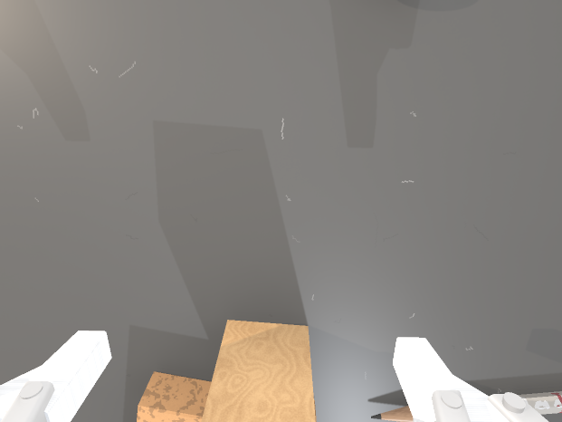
I'd like to know which is nearer the camera: the spot at [341, 331] or the spot at [252, 41]. Answer in a sentence. -> Of the spot at [341, 331] and the spot at [252, 41], the one in front from the camera's view is the spot at [252, 41].
Report the depth value at the block seen at [261, 378]. Answer in a sentence. -> Along the camera's viewing axis, the block seen at [261, 378] is 12.6 cm out.
Say the depth of the spot at [204, 72]. Answer in a sentence. -> Judging by eye, the spot at [204, 72] is 11.7 cm from the camera.
What is the distance between the camera and the spot at [429, 164]? Answer in a sentence. -> In this image, the depth of the spot at [429, 164] is roughly 12.7 cm.
depth from camera for the spot at [531, 192]
Answer in a sentence. -> The spot at [531, 192] appears at a camera distance of 13.0 cm.
How long would a straight line from the block seen at [261, 378] to the spot at [252, 41] be? Answer in a sentence. -> The distance from the block seen at [261, 378] to the spot at [252, 41] is 12.1 cm.
Measure the spot at [429, 164] to the spot at [246, 350], straight line. Answer in a sentence. -> Measured in 3D, the distance from the spot at [429, 164] to the spot at [246, 350] is 10.4 cm.
Where along the depth axis is the spot at [246, 350], counting from the camera? Answer in a sentence. -> Measured from the camera, the spot at [246, 350] is 13.8 cm away.
